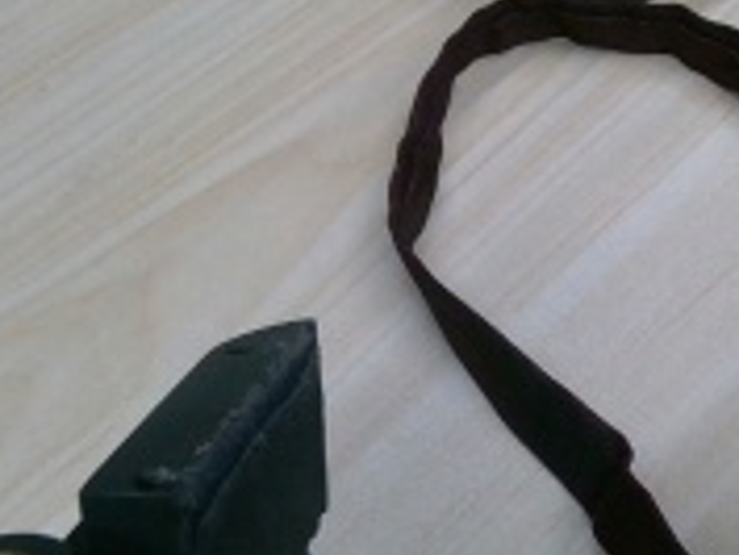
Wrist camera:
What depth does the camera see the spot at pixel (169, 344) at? 19.2 centimetres
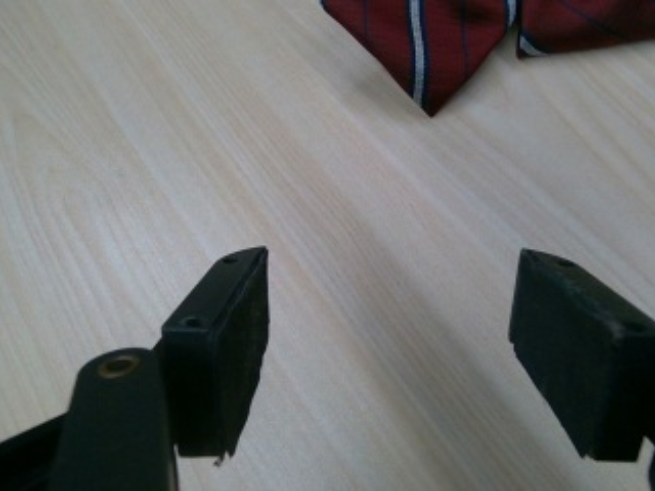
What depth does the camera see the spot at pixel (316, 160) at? 18.3 centimetres
